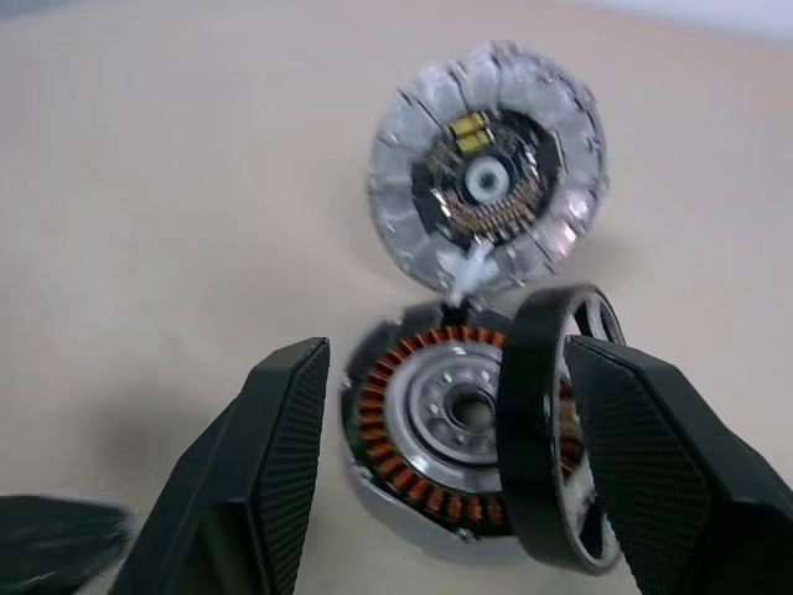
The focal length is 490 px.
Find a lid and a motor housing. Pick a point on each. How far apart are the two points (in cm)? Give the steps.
Lid: at (490, 172), depth: about 18.5 cm
Motor housing: at (451, 446), depth: about 15.8 cm
Difference across the image: about 9.7 cm
Depth difference = 18.5 - 15.8 = 2.7 cm
Distance = sqrt(difference across the image^2 + depth difference^2) = sqrt(9.7^2 + 2.7^2) = 10.1 cm
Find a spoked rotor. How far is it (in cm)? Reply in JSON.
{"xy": [550, 428], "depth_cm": 10.9}
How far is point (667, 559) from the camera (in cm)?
6.8
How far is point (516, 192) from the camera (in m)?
0.188
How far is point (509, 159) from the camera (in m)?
0.184
